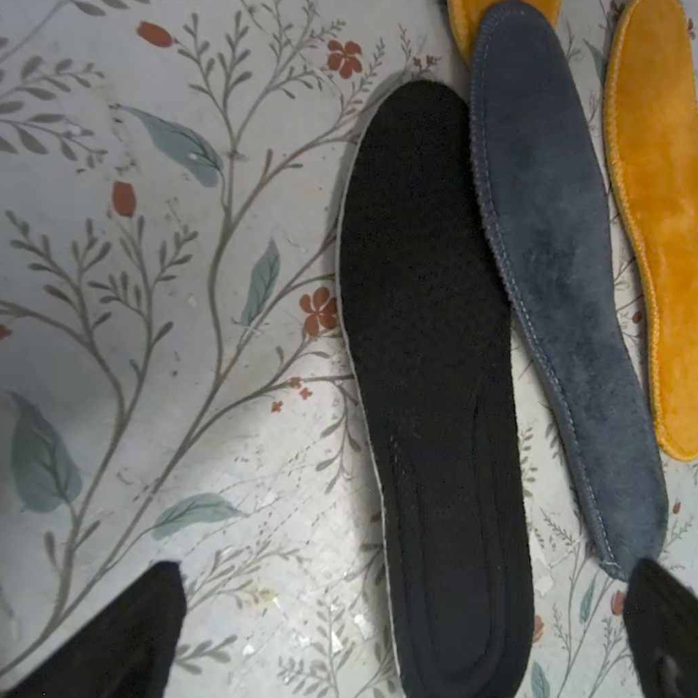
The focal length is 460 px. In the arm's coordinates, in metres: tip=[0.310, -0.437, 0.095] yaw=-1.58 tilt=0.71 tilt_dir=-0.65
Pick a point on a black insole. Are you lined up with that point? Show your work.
Black insole: pixel (426, 312)
Going straight down, the gripper lands at: (303, 494)
Offset right in the image ≈ 0.046 m
Offset up in the image ≈ 0.062 m
Image right, in the arm's axes = (cos(yaw), sin(yaw)) = (cos(-1.58), sin(-1.58)) = (-0.009, -1.000)
Image up, in the arm's axes = (-sin(yaw), cos(yaw)) = (1.000, -0.009)
Move = offset right × image right + offset up × image up = 0.046 × (-0.009, -1.000) + 0.062 × (1.000, -0.009) = (0.062, -0.047) m
Goal = tip + move = (0.310, -0.437) + (0.062, -0.047) = (0.372, -0.484) m
Length of the move = √(0.062² + (-0.047)²) = 0.078 m
Lined up (within 0.02 m)? 0.078 ≥ 0.02, so no
